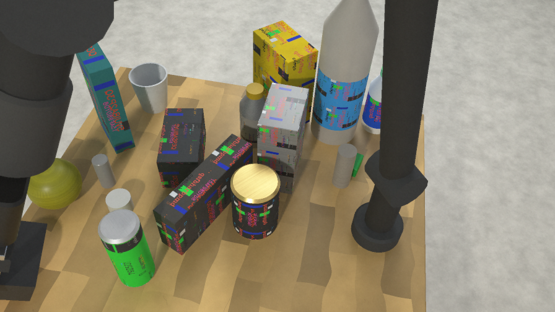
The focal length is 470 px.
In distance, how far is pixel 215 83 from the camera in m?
0.999

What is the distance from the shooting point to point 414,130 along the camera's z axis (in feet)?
1.802

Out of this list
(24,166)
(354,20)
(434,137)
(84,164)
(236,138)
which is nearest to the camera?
(24,166)

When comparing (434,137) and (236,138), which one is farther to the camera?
(434,137)

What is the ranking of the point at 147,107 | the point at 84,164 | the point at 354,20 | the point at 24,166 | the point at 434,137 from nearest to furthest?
the point at 24,166 → the point at 354,20 → the point at 84,164 → the point at 147,107 → the point at 434,137

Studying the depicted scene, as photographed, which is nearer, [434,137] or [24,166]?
[24,166]

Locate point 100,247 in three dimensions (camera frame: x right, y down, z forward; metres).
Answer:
(-0.277, 0.143, 0.740)

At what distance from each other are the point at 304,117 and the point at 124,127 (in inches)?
12.50

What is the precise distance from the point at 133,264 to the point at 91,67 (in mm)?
309

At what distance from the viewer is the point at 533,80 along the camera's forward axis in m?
2.086

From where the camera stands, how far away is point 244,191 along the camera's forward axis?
684 mm

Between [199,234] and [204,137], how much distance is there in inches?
7.67

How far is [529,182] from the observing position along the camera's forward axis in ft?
5.609

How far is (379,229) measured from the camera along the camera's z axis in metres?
0.727

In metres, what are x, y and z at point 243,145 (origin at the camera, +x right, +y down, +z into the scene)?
(-0.056, -0.018, 0.767)

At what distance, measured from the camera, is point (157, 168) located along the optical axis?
845 millimetres

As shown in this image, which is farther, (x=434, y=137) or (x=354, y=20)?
(x=434, y=137)

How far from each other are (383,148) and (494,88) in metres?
1.683

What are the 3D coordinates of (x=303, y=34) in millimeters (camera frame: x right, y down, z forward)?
(125, -574, 2243)

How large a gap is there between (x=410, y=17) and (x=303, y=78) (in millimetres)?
423

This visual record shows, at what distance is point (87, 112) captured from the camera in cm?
185.9

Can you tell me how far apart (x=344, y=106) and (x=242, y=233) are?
279mm

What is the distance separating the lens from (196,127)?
0.817m
